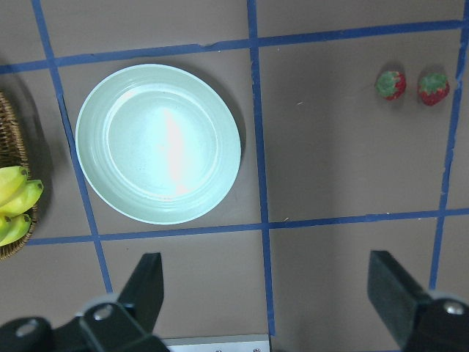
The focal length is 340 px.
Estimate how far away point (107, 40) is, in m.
0.392
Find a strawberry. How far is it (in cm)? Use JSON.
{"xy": [434, 86], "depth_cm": 37.8}
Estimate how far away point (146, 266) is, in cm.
12.9
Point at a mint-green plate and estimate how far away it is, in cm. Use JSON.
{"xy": [158, 146], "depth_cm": 42.7}
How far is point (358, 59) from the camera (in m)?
0.396
